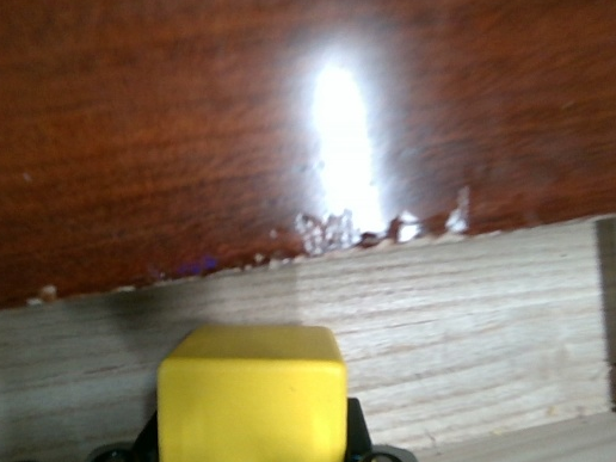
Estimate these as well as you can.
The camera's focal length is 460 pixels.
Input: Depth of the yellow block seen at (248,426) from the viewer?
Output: 0.121 m
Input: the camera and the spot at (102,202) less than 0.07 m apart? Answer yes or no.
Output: No
